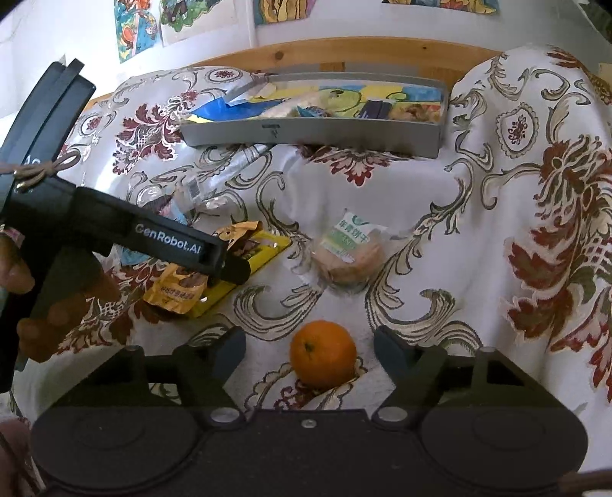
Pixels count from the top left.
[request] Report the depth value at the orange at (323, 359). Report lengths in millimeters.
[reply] 135 mm
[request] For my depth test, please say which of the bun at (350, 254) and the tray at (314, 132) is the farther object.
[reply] the tray
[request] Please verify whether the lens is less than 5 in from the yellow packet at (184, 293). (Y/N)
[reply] N
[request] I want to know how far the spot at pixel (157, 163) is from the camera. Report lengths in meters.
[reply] 0.354 m
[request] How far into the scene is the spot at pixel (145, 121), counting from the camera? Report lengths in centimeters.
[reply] 38.5 cm
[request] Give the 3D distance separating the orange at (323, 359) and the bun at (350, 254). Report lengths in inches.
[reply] 3.1 in
